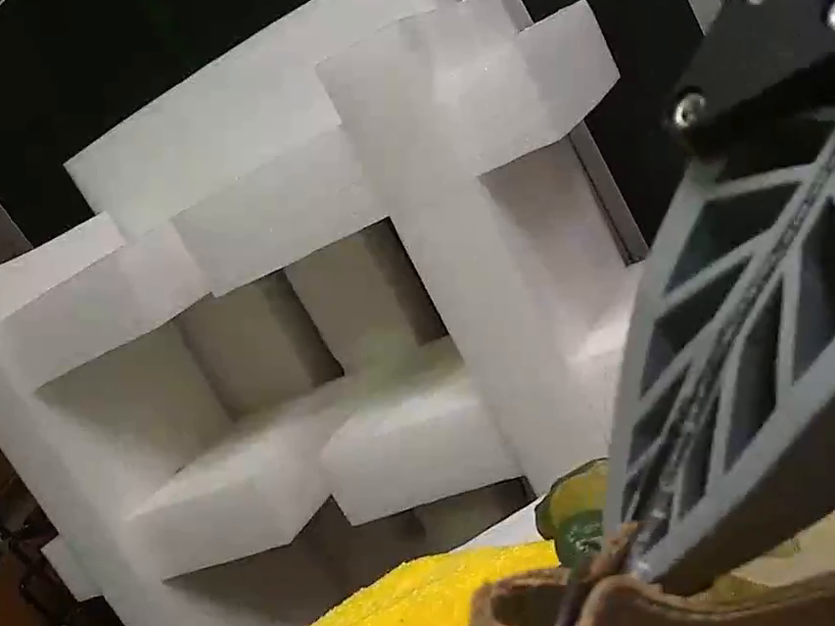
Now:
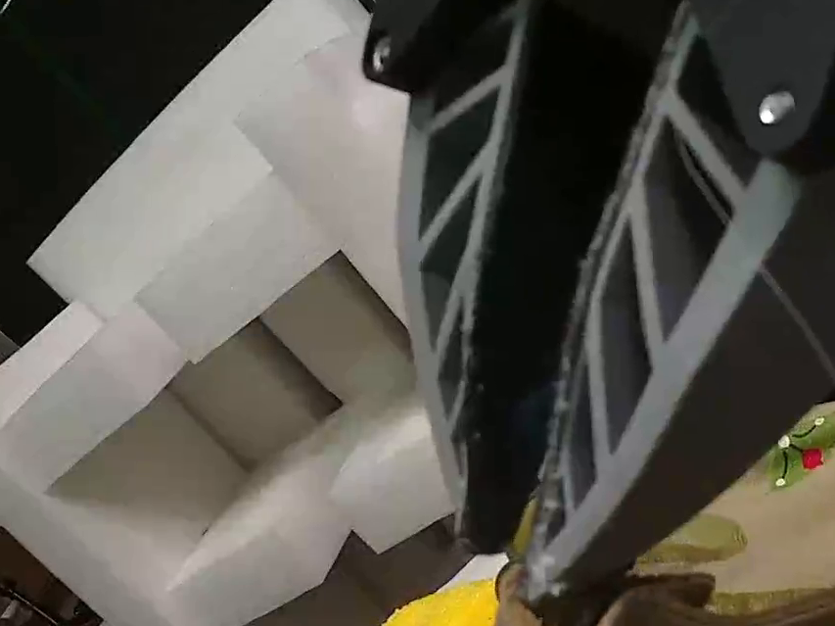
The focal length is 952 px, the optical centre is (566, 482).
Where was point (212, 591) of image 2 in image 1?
[175, 528]
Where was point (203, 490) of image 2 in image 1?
[184, 428]
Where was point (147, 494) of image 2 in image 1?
[129, 419]
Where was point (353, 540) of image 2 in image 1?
[330, 507]
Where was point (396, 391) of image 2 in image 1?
[402, 370]
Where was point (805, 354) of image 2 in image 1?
moved
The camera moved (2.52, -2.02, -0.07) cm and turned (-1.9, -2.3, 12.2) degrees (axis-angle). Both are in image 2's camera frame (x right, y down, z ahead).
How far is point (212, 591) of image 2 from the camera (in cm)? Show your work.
Same point in image 1: (175, 528)
Lens distortion: small
With the camera's turn undone = (175, 528) rotated by (1.9, 2.3, -12.2) degrees = (234, 572)
Parallax in x = 234 - 212 = 22 px
Pixels from centre = 234 - 566 = -332 px
Depth = (focal length * move right - pixels from centre * move ahead) / parallax = (952 * 2.52 - (-332) * (-0.07)) / 22 = (2399.04 - 23.24) / 22 = 2375.8 / 22 = 108.0 cm
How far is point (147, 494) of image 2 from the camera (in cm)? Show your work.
Same point in image 1: (129, 419)
Lens distortion: too large to triangulate
Depth by eye: about 112.6 cm
